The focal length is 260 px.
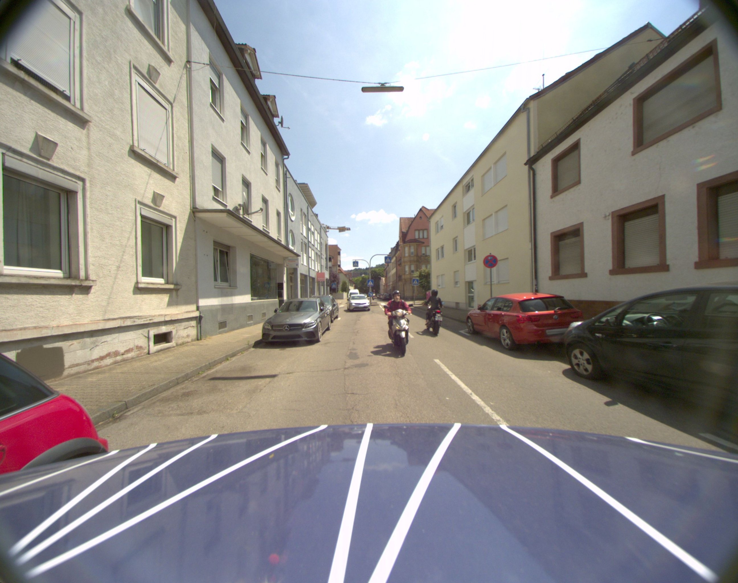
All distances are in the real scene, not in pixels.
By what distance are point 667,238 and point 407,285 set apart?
43973mm

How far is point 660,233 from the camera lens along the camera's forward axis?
20.6 ft

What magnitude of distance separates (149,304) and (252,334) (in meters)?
4.29

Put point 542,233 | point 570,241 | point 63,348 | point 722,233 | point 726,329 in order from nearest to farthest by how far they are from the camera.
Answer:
1. point 726,329
2. point 63,348
3. point 722,233
4. point 570,241
5. point 542,233

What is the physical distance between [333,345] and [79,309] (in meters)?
5.85

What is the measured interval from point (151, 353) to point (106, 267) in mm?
2320

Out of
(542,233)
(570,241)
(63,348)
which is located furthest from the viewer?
(542,233)

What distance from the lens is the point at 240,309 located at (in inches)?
434

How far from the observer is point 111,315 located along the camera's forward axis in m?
5.53

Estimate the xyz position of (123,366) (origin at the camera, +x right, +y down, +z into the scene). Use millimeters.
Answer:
(-5415, 1575, 5688)

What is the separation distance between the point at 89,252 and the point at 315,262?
979 inches

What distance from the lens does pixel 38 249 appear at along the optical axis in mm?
4856

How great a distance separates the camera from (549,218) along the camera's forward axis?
10.1 m

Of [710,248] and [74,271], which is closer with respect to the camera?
[74,271]

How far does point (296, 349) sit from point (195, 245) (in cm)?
464

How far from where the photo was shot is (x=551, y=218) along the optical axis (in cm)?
994

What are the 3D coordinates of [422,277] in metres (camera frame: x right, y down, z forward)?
(6.33, -2.08, 31.78)

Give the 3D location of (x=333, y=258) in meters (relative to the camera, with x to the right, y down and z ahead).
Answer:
(-10.34, -10.28, 73.30)

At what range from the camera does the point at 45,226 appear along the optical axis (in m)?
4.91

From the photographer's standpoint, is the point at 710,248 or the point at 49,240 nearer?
the point at 49,240

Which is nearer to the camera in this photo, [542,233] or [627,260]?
[627,260]

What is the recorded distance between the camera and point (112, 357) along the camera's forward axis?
17.9 feet

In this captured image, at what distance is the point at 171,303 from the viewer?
23.7 feet
